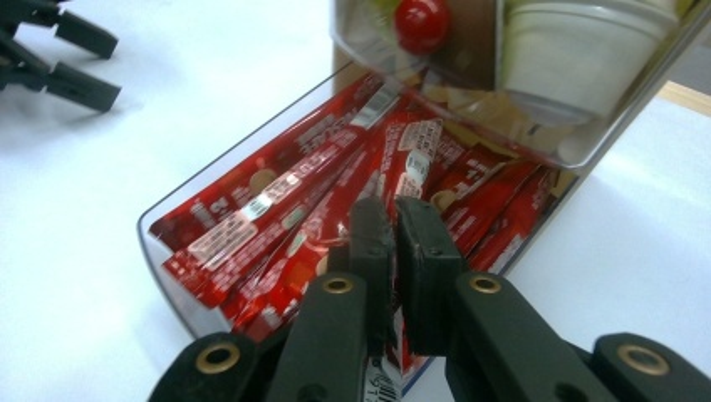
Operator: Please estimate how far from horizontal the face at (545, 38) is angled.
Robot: 76°
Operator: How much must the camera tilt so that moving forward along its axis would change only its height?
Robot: 39°
